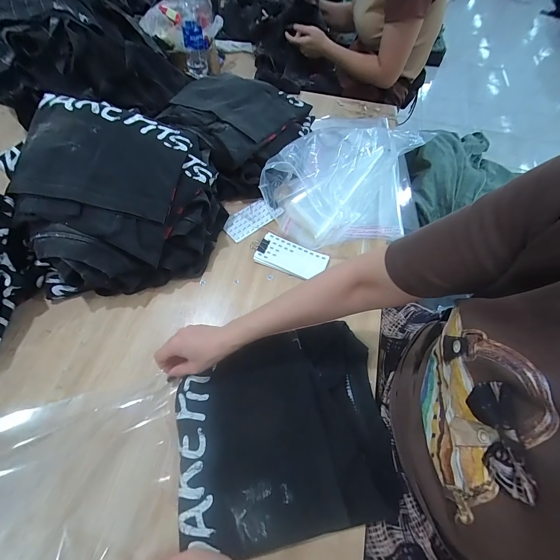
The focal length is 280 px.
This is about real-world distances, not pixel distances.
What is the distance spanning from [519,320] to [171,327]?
0.475 m

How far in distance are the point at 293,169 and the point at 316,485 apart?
0.533 meters

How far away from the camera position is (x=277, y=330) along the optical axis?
1.314 feet

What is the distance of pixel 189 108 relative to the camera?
638 millimetres

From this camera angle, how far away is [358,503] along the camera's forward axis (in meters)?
0.368

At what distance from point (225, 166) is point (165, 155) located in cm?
13.4

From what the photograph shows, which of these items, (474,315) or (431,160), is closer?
(474,315)

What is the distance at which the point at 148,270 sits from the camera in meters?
0.481

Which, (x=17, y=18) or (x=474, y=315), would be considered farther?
(x=17, y=18)

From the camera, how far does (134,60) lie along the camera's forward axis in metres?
0.688

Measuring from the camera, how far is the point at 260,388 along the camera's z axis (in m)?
0.441

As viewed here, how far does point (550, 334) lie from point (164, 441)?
45.0 cm

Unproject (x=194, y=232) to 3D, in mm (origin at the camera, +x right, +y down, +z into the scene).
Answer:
(-158, -88, 516)

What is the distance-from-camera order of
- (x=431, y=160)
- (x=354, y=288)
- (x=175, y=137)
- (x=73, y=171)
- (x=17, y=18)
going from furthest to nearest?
(x=431, y=160) → (x=17, y=18) → (x=175, y=137) → (x=73, y=171) → (x=354, y=288)

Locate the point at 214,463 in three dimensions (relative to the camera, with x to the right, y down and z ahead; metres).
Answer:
(-0.089, 0.252, 0.379)

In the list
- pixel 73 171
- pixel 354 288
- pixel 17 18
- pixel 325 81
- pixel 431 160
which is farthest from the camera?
pixel 431 160

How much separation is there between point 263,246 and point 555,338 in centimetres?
46.1

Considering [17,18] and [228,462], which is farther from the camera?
[17,18]

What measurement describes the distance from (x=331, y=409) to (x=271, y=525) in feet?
0.541

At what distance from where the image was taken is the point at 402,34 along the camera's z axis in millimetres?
737

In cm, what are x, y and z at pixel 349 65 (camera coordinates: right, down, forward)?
(22.5, -69.3, 89.7)

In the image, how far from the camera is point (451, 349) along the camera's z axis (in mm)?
256

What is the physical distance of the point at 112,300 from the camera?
0.514 metres
